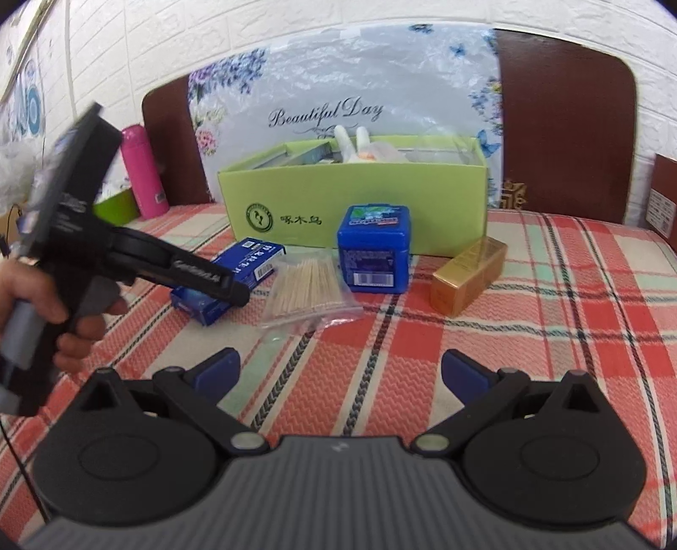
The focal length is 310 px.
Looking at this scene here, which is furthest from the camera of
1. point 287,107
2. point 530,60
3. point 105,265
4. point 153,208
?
point 153,208

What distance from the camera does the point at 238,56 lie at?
0.385 meters

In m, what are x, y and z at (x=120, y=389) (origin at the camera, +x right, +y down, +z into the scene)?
(-0.059, 0.031, 0.066)

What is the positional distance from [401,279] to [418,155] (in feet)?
0.708

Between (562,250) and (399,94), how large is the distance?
26.8cm

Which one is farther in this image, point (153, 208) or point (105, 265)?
point (153, 208)

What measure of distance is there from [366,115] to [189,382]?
1.278 feet

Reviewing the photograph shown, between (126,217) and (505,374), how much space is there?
2.226 feet

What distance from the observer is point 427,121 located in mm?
356

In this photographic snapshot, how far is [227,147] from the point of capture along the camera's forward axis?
0.470m

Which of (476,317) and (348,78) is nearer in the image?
(476,317)

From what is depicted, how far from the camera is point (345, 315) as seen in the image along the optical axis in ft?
0.765

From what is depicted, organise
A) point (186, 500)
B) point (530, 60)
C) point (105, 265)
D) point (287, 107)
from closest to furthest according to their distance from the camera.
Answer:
point (186, 500) < point (105, 265) < point (530, 60) < point (287, 107)

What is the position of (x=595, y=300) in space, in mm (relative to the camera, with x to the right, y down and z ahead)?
(219, 23, 203)

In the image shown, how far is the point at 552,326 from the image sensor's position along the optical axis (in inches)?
7.61

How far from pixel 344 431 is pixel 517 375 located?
10.4cm

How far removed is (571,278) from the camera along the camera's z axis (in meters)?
0.231

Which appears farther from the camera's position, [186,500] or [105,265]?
[105,265]

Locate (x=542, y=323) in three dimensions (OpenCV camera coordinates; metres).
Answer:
(0.152, 0.037, 0.198)

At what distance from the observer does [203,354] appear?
8.45 inches

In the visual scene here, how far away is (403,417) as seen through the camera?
0.517 ft

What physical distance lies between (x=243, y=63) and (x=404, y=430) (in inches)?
19.64

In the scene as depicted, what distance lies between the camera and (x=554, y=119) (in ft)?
0.955
